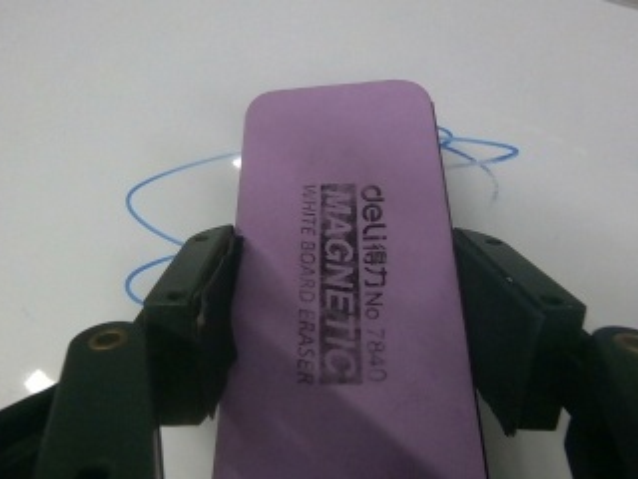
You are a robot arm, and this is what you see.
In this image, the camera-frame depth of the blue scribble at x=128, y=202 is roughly 0.144 meters.
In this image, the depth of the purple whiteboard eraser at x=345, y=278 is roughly 0.083 meters.
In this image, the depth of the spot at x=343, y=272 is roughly 0.083 meters.
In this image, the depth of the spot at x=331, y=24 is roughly 0.170 meters.
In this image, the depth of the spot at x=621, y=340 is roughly 0.065 meters.
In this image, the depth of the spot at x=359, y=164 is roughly 0.092 meters.
